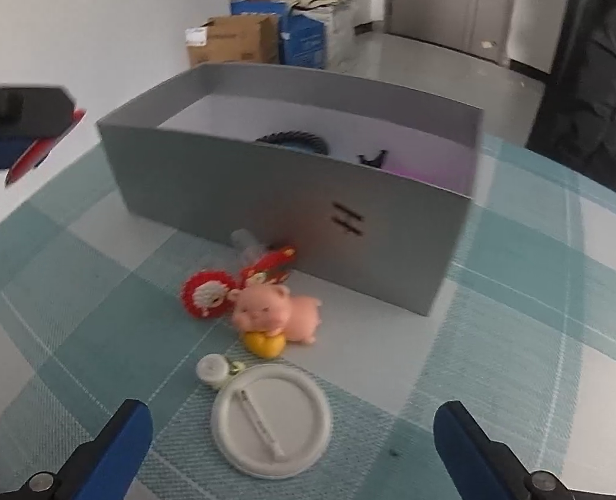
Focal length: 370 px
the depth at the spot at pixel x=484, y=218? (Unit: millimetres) Roughly 200 millimeters.
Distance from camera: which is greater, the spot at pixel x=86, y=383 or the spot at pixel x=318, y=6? The spot at pixel x=318, y=6.
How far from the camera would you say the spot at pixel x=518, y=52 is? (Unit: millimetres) Roughly 1813 millimeters.
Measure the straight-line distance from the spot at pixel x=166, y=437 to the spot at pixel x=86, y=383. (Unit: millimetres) Roughly 47 millimeters.
